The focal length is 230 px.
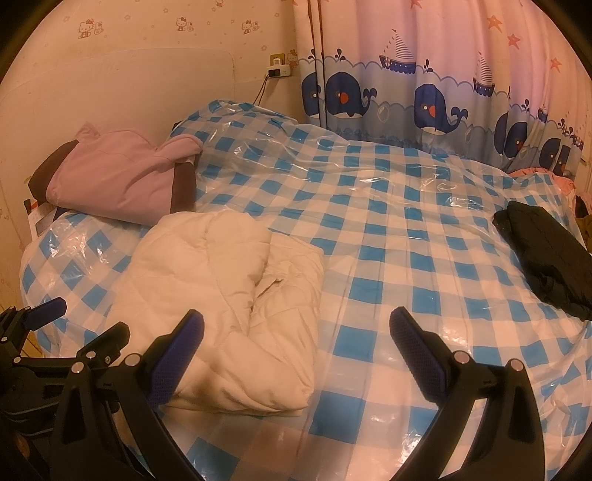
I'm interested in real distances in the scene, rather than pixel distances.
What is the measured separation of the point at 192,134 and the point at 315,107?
1.793 ft

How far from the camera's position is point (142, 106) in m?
0.628

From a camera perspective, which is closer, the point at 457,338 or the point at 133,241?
the point at 457,338

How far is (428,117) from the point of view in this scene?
2.339 feet

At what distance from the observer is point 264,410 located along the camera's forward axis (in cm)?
16.0

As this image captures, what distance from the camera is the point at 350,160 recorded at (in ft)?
2.460

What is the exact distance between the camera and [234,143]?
2.262 feet

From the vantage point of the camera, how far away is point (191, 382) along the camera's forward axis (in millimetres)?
152

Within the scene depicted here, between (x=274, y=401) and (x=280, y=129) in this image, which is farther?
(x=280, y=129)

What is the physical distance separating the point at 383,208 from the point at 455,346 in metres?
0.437

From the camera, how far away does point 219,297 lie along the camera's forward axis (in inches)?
8.59

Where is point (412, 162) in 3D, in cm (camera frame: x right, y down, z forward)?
(40.1, -29.4, 68.0)

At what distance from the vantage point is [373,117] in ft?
2.775

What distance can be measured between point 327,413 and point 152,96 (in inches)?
44.60

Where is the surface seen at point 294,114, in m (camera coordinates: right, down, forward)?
(-0.013, -0.716, 1.081)

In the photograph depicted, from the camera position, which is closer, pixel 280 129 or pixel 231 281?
pixel 231 281

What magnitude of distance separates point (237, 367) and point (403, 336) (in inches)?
5.29

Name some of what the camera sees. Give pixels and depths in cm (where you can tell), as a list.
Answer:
- bare blue-checked bed cover (389, 229): 53.1 cm
- black garment (547, 255)
- whale-print curtain (425, 96): 67.5 cm
